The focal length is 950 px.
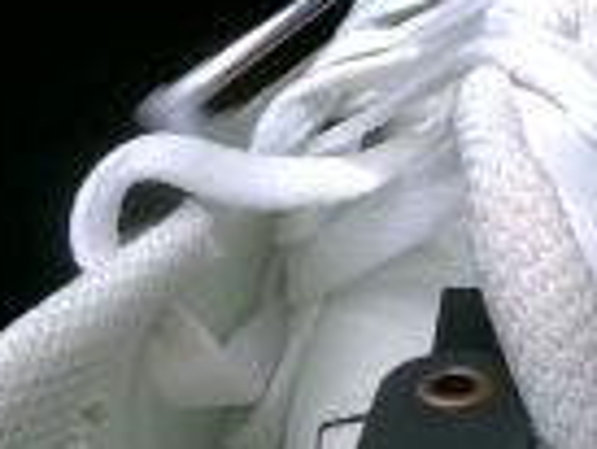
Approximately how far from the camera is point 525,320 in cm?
7.5

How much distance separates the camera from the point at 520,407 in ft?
0.233

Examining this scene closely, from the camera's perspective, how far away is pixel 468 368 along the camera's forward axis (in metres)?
0.076

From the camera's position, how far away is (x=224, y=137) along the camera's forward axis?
34.2 centimetres

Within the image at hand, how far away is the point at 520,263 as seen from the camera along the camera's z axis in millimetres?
77

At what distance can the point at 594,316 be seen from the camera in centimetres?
7.3

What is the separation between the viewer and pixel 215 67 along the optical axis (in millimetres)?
369

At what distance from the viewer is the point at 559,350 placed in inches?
2.84
